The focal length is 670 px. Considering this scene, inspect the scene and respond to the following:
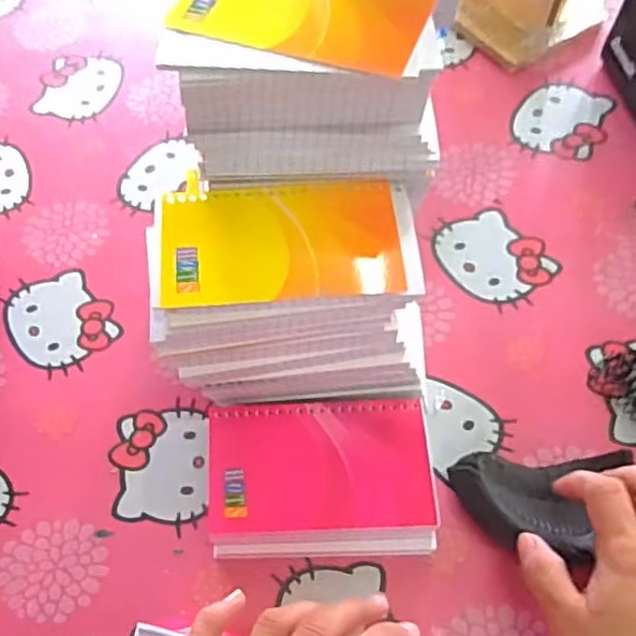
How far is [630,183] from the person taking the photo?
1.847 ft

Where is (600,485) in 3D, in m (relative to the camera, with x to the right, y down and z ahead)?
(0.147, 0.089, 0.356)

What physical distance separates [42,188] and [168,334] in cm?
26.3

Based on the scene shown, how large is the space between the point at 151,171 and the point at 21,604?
0.351m

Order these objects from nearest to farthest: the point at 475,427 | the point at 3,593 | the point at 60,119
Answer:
1. the point at 3,593
2. the point at 475,427
3. the point at 60,119

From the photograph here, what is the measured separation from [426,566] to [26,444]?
0.878 ft

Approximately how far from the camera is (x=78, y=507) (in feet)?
1.313

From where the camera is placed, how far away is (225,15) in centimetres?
38.3

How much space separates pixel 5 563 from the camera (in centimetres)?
37.9

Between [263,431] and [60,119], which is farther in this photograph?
[60,119]

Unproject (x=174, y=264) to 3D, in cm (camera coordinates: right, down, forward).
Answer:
(-7.9, -2.8, 37.1)

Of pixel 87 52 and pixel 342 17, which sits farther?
pixel 87 52

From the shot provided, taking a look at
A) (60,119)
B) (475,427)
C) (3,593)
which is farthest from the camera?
(60,119)

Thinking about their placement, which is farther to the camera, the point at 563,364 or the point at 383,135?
the point at 563,364

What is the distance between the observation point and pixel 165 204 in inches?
15.33

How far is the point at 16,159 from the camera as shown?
0.573 metres

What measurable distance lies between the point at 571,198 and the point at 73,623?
0.467 meters

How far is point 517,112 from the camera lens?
1.982 feet

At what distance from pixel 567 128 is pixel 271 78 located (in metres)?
0.317

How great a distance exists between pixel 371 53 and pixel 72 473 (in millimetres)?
297

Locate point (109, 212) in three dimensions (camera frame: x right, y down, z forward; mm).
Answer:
(-166, -80, 539)

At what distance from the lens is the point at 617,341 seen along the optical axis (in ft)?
1.571

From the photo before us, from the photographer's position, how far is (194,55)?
36.2 cm
